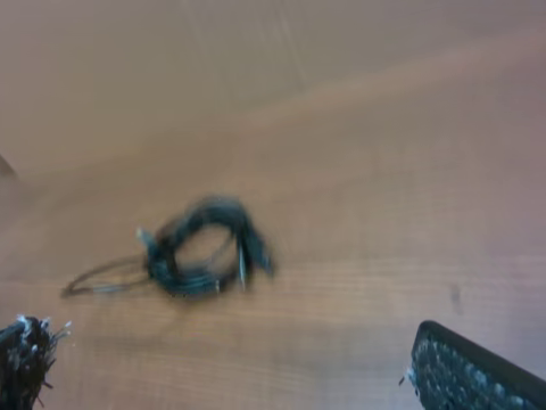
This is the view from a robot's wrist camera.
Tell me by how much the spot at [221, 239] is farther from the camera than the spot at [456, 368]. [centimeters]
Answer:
31.6
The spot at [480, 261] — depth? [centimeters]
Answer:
27.5
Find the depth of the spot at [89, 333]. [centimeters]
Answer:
35.3
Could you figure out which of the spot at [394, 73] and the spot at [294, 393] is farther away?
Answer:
spot at [394, 73]
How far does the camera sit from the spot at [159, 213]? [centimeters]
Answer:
49.1
